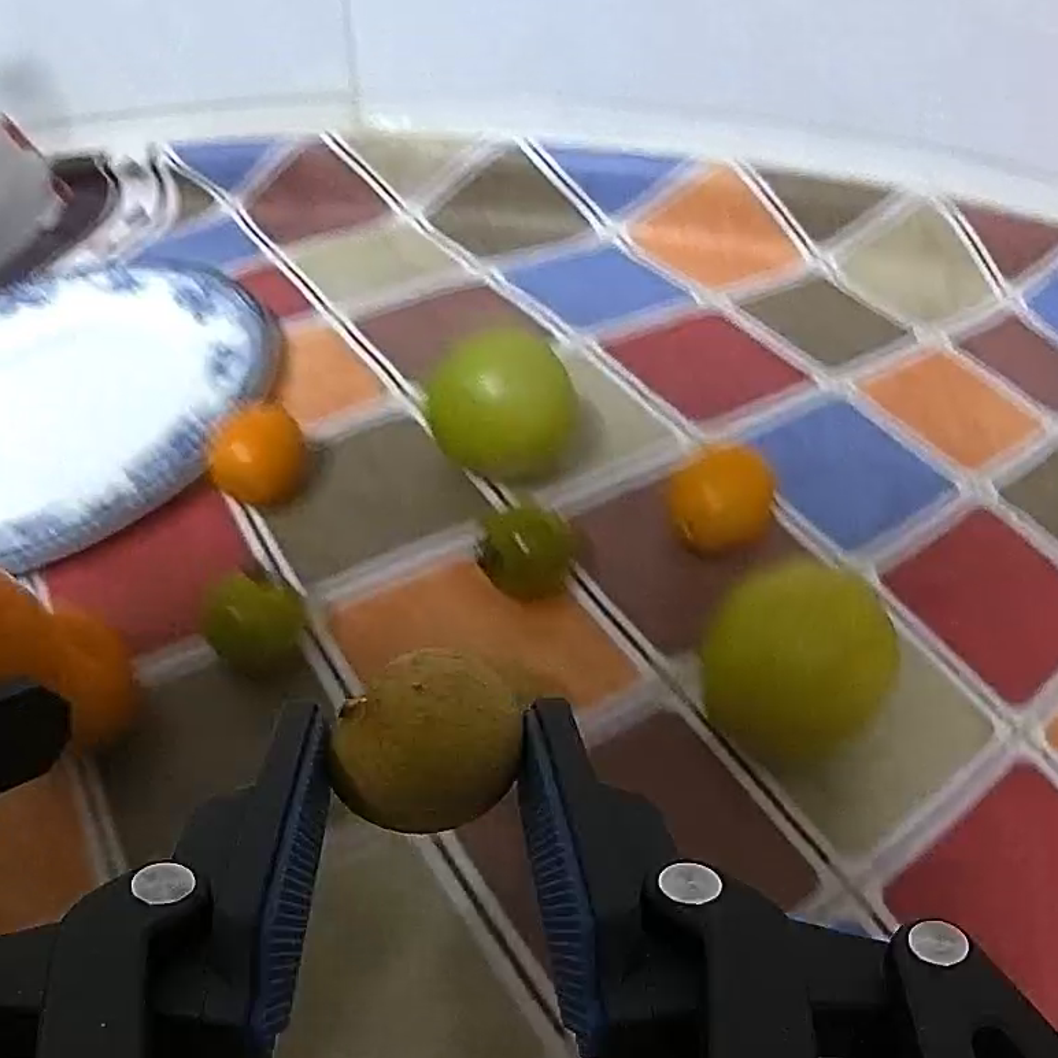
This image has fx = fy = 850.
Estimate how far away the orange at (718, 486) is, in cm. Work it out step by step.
True span ≈ 3.2 cm
Edge pixels: (709, 446), (734, 549)
Span in the image = √((734 − 709)² + (549 − 446)²) = 106 px
Distance from the camera = focal length × true span ÷ span in the image = 850 × 3.2 ÷ 106 = 25.7 cm
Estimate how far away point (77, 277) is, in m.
0.410
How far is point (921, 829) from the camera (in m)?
0.180
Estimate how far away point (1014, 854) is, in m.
0.168
